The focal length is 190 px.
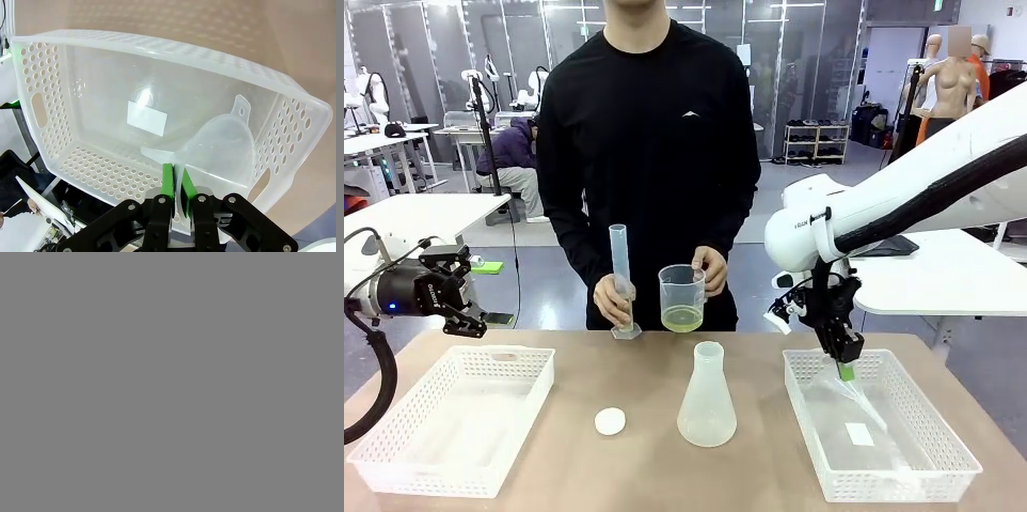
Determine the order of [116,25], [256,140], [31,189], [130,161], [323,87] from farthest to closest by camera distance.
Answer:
[31,189] > [130,161] > [256,140] > [116,25] > [323,87]

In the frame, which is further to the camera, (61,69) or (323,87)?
(61,69)

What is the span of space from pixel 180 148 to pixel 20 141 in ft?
10.514

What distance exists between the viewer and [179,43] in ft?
0.504

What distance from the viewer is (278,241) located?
0.068 m

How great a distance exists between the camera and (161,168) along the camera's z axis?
11.06 inches

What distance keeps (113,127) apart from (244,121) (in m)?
0.177

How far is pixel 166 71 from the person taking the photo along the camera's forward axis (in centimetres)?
18.9

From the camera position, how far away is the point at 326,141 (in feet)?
0.540

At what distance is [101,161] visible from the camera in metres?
0.290

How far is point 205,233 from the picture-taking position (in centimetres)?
7.6

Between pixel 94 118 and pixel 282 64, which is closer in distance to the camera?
pixel 282 64

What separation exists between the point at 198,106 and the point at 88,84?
0.480 ft

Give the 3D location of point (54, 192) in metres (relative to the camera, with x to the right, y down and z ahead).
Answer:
(-1.034, 0.569, 1.429)

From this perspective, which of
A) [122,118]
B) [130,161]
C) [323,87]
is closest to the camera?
[323,87]

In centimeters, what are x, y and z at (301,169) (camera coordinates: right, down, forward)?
(16.9, 5.3, 19.8)

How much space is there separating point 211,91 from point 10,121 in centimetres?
307.8

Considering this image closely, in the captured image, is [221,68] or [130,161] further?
[130,161]

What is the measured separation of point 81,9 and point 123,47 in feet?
0.431

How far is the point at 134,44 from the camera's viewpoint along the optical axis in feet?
0.368

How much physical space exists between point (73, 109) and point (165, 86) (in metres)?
0.156

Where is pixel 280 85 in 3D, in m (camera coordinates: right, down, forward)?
(0.063, -0.025, 0.092)

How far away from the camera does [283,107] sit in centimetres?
15.8
